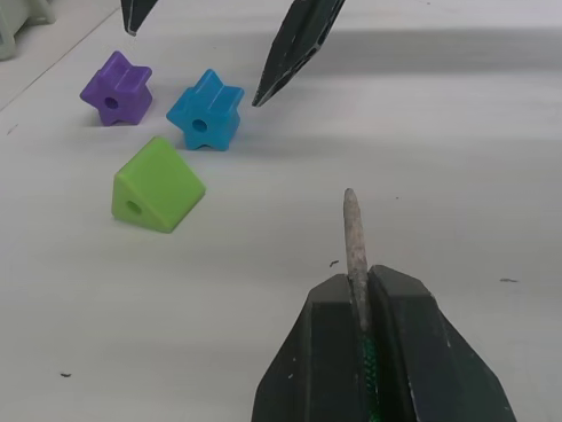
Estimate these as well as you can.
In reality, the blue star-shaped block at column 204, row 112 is 3 cm wide.
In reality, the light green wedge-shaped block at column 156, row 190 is 4 cm wide.
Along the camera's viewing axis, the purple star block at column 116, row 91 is 25 cm out.
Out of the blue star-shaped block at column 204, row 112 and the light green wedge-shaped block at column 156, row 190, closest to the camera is the light green wedge-shaped block.
